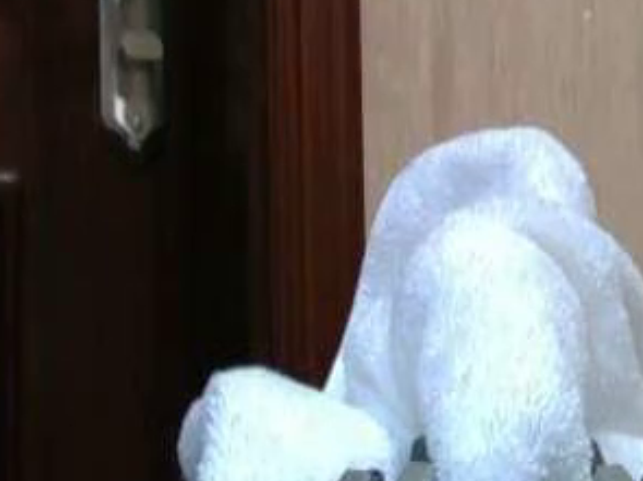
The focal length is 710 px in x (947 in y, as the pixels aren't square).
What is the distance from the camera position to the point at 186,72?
22.36 inches

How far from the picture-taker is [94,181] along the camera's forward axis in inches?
21.32

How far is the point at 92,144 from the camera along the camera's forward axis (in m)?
0.54

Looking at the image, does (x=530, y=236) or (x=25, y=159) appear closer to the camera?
(x=530, y=236)

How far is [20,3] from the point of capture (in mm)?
528

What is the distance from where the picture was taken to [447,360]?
19.5 centimetres

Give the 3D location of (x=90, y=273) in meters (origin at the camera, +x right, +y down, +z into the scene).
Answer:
(-0.156, 0.017, 0.537)

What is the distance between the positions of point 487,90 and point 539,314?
408 mm

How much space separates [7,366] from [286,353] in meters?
0.18

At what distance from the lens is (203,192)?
557 millimetres

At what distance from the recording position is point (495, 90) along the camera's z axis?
1.920 feet

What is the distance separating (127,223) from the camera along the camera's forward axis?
549 millimetres

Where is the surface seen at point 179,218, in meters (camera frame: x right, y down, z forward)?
(-0.102, -0.012, 0.564)

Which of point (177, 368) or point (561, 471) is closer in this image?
point (561, 471)

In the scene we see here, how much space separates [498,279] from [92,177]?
15.70 inches

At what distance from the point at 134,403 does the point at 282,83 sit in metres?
0.20

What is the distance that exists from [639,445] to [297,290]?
295 millimetres

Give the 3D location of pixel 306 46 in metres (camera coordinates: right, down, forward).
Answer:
(-0.008, -0.098, 0.491)

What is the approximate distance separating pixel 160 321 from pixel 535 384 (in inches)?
16.10

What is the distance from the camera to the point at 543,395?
0.594 feet

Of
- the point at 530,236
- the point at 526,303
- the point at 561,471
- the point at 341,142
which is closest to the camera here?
the point at 561,471

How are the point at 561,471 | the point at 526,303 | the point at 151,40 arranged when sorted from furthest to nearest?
the point at 151,40 > the point at 526,303 > the point at 561,471

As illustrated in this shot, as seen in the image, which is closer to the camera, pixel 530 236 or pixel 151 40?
pixel 530 236
